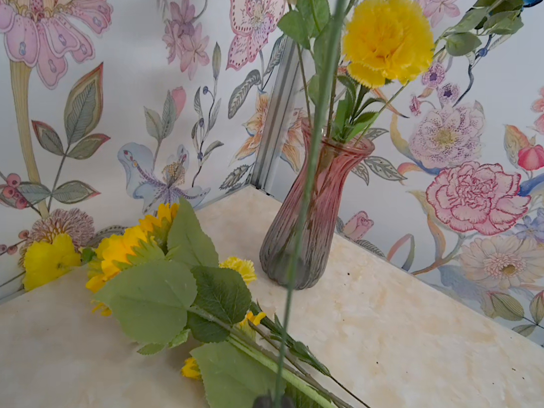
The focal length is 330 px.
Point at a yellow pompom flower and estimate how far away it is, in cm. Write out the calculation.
Location: (389, 40)
Endpoints: (342, 47), (431, 34)
Apparent size = √((431 - 342)² + (47 - 34)²) = 90 px
Physical size ≈ 6.8 cm
Distance = focal length · physical size / apparent size = 330 · 6.8 / 90 = 24.9 cm
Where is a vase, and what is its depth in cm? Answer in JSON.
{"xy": [340, 156], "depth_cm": 39.9}
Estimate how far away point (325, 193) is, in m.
0.435
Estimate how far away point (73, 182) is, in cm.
38.5
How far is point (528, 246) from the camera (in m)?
0.602
